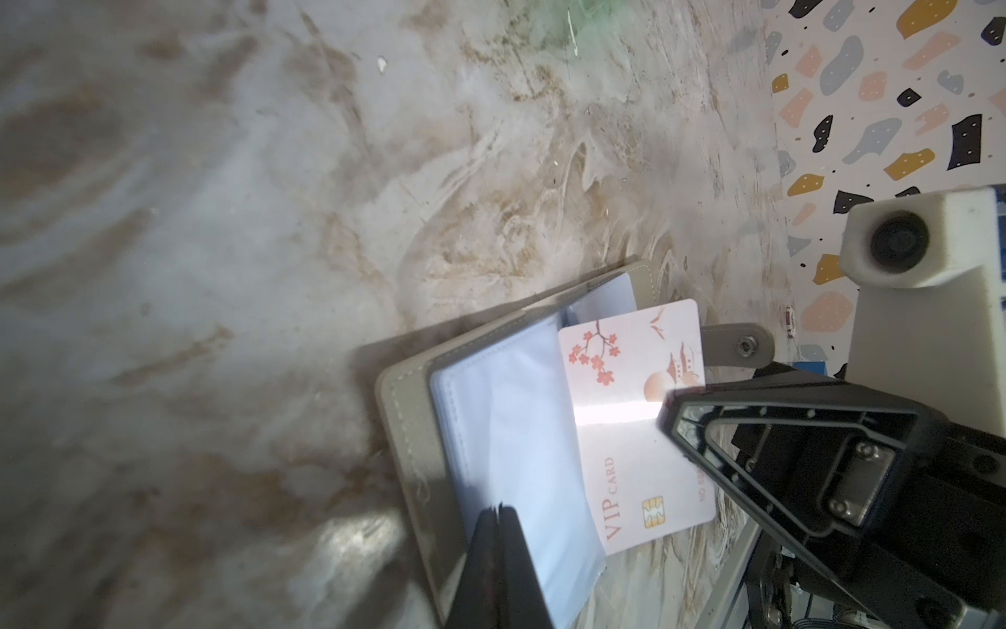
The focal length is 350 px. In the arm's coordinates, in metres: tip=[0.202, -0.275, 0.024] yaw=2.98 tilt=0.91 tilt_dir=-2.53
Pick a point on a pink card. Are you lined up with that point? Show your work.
Pink card: at (634, 357)
Spot straight below the gripper: (470, 523)
Error right in the picture ≈ 0.059 m
Error up in the picture ≈ 0.045 m
Picture right, in the arm's axes = (cos(yaw), sin(yaw)) = (cos(2.98), sin(2.98)) = (-0.987, 0.161)
Picture up, in the arm's axes = (-sin(yaw), cos(yaw)) = (-0.161, -0.987)
Move = error right * picture right + error up * picture up = 0.059 * (-0.987, 0.161) + 0.045 * (-0.161, -0.987) = (-0.065, -0.035) m
Target = tip + move = (0.202, -0.275) + (-0.065, -0.035) = (0.137, -0.310) m
Length of the move = sqrt((-0.065)^2 + (-0.035)^2) = 0.074 m
Lined up (within 0.02 m)? 0.074 >= 0.02, so no
